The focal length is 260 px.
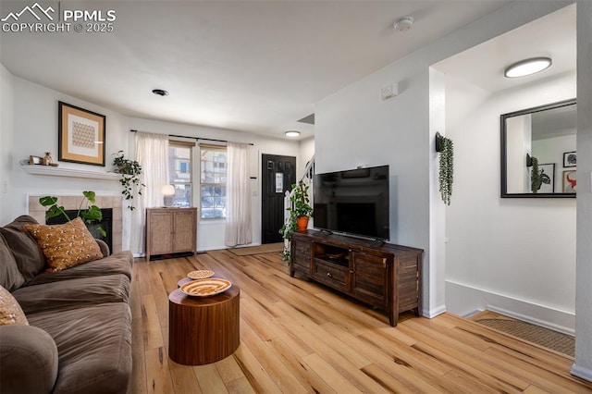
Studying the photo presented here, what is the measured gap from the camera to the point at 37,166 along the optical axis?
3.18m

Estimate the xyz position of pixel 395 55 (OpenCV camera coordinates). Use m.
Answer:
(0.99, -1.40, 2.61)

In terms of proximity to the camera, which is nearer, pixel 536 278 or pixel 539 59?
pixel 539 59

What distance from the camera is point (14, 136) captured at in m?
3.13

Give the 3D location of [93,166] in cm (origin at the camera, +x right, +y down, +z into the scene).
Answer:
(-310, -47, 403)

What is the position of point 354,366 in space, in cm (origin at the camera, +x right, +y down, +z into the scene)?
(38, 110, 170)

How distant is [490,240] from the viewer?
307 cm

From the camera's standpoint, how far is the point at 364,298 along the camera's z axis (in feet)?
8.16

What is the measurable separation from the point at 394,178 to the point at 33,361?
2.76m

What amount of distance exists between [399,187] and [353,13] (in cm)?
159

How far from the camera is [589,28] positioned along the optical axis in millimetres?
1579

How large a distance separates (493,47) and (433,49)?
0.46m

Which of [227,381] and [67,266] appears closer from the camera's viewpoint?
[227,381]

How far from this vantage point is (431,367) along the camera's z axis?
1.69 meters

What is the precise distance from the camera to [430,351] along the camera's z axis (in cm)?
186

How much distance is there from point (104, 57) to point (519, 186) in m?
4.49

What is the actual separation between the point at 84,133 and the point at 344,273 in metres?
4.19

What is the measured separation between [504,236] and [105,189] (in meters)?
5.60

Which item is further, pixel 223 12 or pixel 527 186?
pixel 527 186

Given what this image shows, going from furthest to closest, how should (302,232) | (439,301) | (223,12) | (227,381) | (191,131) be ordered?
(191,131) → (302,232) → (439,301) → (223,12) → (227,381)

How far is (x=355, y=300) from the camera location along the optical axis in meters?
2.81

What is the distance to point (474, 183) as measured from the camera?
3.19 meters

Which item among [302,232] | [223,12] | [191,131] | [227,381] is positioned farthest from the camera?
[191,131]
